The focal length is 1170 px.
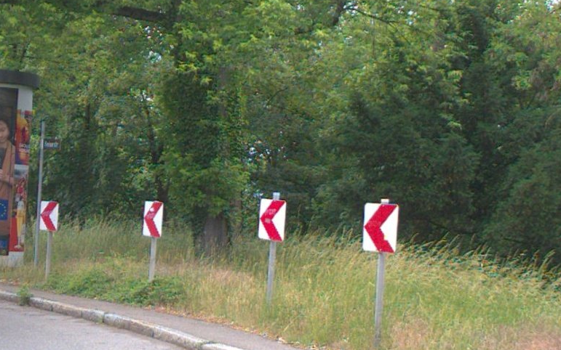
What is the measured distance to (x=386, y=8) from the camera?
66.6 ft

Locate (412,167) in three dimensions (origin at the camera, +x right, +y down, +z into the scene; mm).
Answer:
(2151, -119, 19745)

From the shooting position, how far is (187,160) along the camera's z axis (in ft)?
73.2

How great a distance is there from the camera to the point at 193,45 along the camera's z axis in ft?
65.5

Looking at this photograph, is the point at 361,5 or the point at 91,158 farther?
the point at 91,158

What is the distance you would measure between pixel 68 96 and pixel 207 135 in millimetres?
14265

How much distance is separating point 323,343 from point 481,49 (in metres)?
9.52

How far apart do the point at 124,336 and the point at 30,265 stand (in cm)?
894

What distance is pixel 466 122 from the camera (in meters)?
20.7

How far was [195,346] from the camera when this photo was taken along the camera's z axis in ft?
42.6

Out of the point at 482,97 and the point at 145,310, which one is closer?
the point at 145,310

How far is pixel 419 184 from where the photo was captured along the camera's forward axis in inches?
787

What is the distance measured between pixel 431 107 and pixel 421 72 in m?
0.96

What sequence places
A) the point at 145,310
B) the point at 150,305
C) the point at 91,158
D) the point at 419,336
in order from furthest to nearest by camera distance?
the point at 91,158 → the point at 150,305 → the point at 145,310 → the point at 419,336

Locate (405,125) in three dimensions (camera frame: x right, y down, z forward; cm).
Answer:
(202, -76, 1951)

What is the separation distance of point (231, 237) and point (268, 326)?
28.1 feet

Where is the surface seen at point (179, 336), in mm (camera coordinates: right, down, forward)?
(-1155, 1772, 13398)

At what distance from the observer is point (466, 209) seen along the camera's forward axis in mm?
20618

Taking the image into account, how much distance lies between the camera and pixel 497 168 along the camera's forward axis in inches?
846

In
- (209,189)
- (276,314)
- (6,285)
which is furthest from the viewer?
(209,189)

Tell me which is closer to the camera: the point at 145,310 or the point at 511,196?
the point at 145,310

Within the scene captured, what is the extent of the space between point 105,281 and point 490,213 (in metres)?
6.81

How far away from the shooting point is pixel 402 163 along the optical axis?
66.1ft
